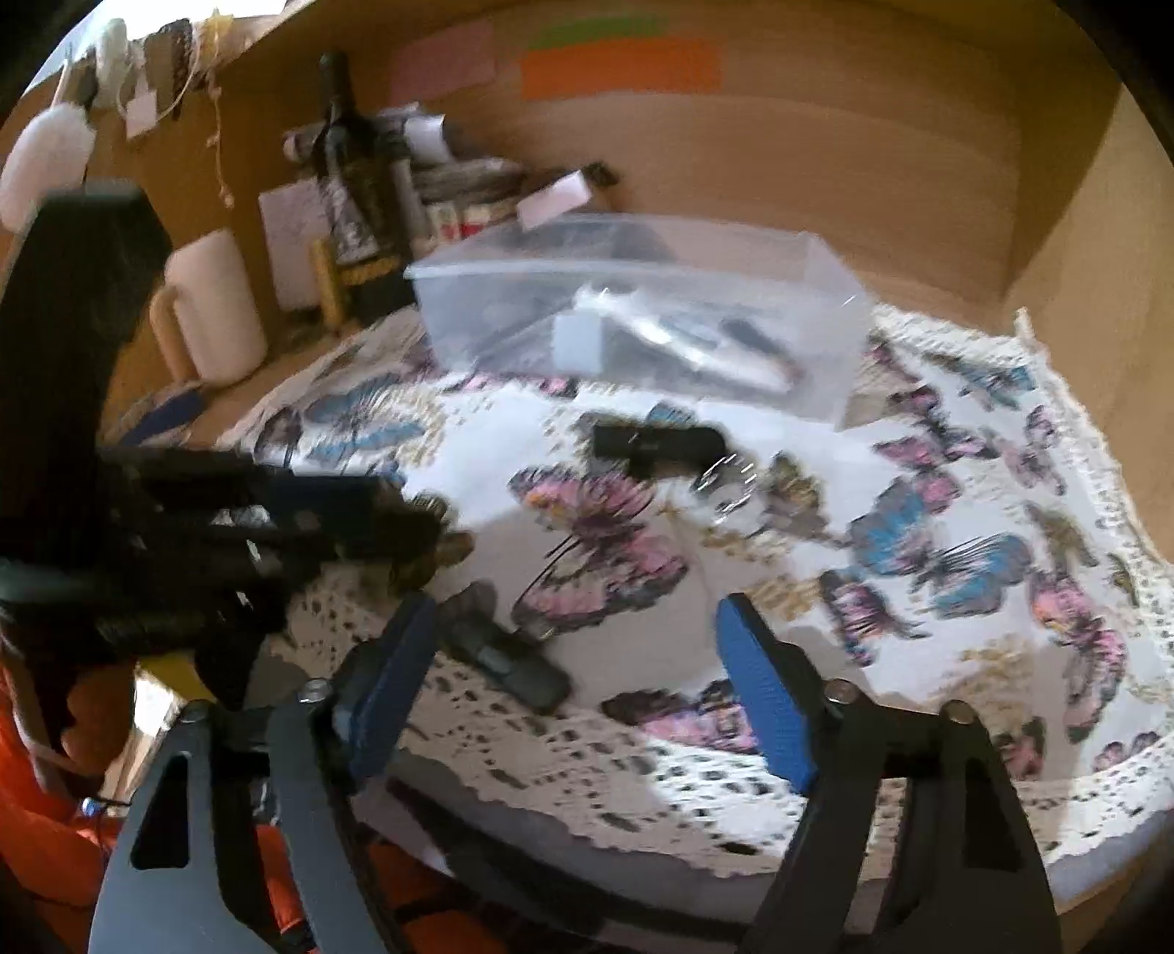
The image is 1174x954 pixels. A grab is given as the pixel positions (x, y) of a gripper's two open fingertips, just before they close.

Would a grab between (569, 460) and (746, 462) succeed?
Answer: Yes

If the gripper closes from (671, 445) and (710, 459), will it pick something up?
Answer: No

